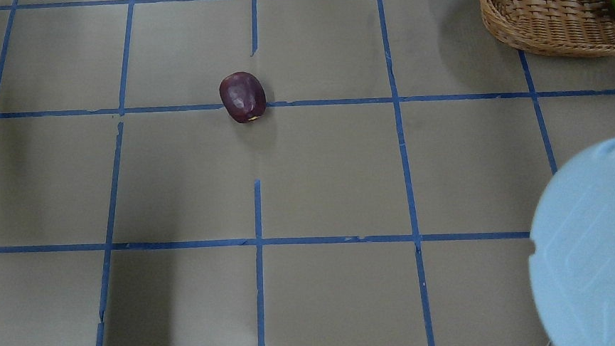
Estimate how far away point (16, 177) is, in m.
0.851
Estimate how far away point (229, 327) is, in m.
0.737
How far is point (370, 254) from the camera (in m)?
0.768
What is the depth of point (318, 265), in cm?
76.7
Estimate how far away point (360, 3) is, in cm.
95.7
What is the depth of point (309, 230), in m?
0.789
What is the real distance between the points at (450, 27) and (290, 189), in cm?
43.4
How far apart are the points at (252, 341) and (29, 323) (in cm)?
33.8
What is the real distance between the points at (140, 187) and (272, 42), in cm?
36.0
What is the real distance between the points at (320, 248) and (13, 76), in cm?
64.2
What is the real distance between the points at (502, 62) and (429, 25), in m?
0.144
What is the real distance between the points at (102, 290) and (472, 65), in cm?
73.8
